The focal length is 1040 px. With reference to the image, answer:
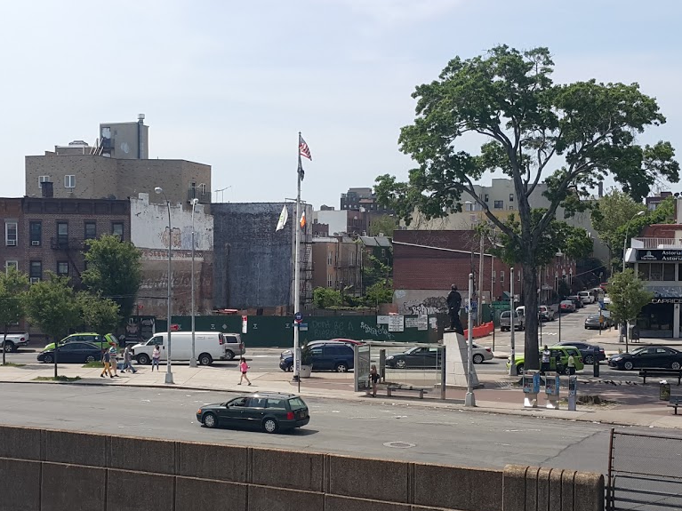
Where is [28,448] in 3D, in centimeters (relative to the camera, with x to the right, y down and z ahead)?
(-685, 422, 2227)

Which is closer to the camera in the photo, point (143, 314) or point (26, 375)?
point (26, 375)

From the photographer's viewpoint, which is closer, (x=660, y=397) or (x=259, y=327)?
(x=660, y=397)

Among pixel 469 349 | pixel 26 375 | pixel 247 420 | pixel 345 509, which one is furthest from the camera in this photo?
pixel 26 375

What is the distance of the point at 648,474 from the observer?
66.8 feet

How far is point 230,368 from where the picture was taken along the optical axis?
175 feet

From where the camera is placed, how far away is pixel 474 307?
144ft

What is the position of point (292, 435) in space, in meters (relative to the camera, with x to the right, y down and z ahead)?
(-1.43, 5.25, 30.04)

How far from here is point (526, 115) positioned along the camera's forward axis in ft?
153

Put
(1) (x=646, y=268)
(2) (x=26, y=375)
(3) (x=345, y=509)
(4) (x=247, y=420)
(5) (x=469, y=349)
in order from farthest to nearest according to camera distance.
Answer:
(1) (x=646, y=268), (2) (x=26, y=375), (5) (x=469, y=349), (4) (x=247, y=420), (3) (x=345, y=509)

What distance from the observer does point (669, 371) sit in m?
47.0

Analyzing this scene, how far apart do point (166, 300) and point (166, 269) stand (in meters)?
2.24

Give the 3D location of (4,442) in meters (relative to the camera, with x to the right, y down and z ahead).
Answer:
(-7.49, 4.15, 22.60)

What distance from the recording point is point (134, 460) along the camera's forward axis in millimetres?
21026

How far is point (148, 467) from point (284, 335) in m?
49.2

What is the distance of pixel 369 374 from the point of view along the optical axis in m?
42.1

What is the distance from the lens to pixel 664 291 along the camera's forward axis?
69.5 meters

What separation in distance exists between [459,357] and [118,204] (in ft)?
110

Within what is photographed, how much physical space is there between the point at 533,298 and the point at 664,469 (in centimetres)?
2418

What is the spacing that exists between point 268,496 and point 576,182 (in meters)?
31.6

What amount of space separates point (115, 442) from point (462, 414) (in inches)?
669

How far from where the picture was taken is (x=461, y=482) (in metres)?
17.8

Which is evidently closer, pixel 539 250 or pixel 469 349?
pixel 469 349
